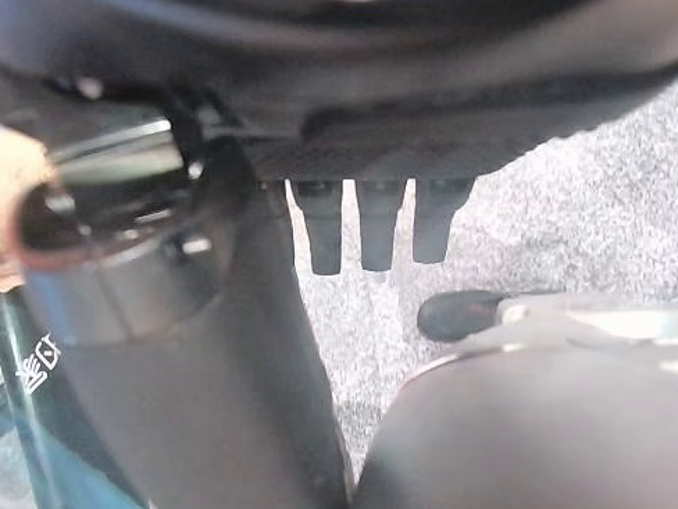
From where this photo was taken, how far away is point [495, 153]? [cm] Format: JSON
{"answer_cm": 6.6}
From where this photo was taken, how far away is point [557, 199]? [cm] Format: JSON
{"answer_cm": 57.9}
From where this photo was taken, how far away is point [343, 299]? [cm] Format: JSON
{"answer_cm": 65.6}
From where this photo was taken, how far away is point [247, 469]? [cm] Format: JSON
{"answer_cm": 6.9}
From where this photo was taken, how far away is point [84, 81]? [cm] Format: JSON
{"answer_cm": 4.8}
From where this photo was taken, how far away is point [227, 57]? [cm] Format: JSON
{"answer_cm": 4.4}
